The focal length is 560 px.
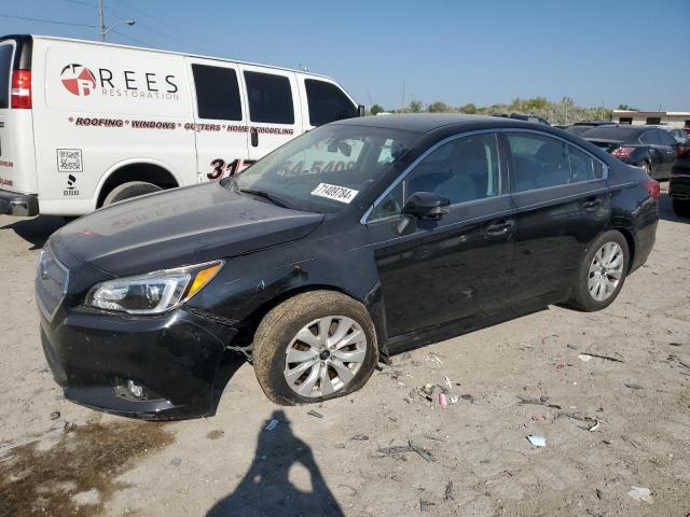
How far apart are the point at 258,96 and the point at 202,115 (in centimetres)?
91

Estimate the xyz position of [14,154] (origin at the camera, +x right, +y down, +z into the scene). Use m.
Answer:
(-3.20, -1.01, 5.38)

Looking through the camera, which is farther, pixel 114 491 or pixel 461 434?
pixel 461 434

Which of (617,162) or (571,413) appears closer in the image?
(571,413)

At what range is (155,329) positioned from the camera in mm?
2654

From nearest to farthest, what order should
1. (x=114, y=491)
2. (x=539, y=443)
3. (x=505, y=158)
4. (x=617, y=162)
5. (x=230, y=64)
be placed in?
(x=114, y=491), (x=539, y=443), (x=505, y=158), (x=617, y=162), (x=230, y=64)

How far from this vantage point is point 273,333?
293 cm

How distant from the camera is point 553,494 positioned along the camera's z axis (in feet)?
8.39

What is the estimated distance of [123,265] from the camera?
276 cm

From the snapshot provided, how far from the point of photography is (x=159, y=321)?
267 centimetres

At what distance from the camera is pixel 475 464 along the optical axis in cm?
276

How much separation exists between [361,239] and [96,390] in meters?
1.59

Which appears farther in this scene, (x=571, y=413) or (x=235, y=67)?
(x=235, y=67)

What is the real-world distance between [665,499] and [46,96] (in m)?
5.82

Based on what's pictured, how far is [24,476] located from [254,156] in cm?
508

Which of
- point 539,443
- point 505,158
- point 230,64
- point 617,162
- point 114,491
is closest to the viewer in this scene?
point 114,491

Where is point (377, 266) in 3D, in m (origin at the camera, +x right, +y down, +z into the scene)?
(0.19, 0.05, 3.25)

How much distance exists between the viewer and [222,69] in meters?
6.78

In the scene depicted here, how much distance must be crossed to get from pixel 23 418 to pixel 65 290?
2.75 feet

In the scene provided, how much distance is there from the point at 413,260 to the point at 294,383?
1.01 meters

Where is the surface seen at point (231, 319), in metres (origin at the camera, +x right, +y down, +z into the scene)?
(-0.58, 0.31, 2.82)

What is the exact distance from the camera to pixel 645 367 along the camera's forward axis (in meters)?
3.84

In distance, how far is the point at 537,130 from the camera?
4207 millimetres
